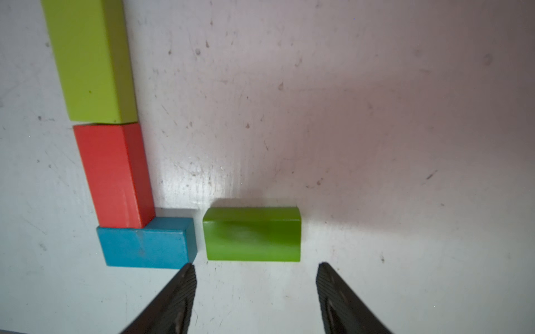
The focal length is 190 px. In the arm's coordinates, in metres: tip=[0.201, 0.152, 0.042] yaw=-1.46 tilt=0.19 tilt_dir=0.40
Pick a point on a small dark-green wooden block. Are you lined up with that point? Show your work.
Small dark-green wooden block: pixel (251, 234)
Spot straight below the gripper: (262, 244)
Error right in the picture ~ -0.007 m
Error up in the picture ~ 0.007 m
Picture right, in the arm's axes = (cos(yaw), sin(yaw)) = (cos(-1.46), sin(-1.46)) = (0.111, -0.994)
Picture up, in the arm's axes = (-sin(yaw), cos(yaw)) = (0.994, 0.111)
Move = error right * picture right + error up * picture up = -0.007 * (0.111, -0.994) + 0.007 * (0.994, 0.111) = (0.006, 0.008) m
Target = tip + move = (0.201, 0.152) + (0.006, 0.008) = (0.207, 0.160) m
Length of the move = sqrt(0.006**2 + 0.008**2) = 0.010 m
Lined up (within 0.02 m)? 0.010 < 0.02, so yes
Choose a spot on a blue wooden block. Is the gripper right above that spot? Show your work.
Blue wooden block: pixel (144, 246)
Spot straight below the gripper: (262, 244)
Error right in the picture ~ -0.078 m
Error up in the picture ~ -0.006 m
Picture right, in the arm's axes = (cos(yaw), sin(yaw)) = (cos(-1.46), sin(-1.46)) = (0.111, -0.994)
Picture up, in the arm's axes = (-sin(yaw), cos(yaw)) = (0.994, 0.111)
Move = error right * picture right + error up * picture up = -0.078 * (0.111, -0.994) + (-0.006) * (0.994, 0.111) = (-0.015, 0.077) m
Target = tip + move = (0.201, 0.152) + (-0.015, 0.077) = (0.186, 0.229) m
Length of the move = sqrt((-0.015)**2 + 0.077**2) = 0.078 m
Lined up (within 0.02 m)? 0.078 >= 0.02, so no
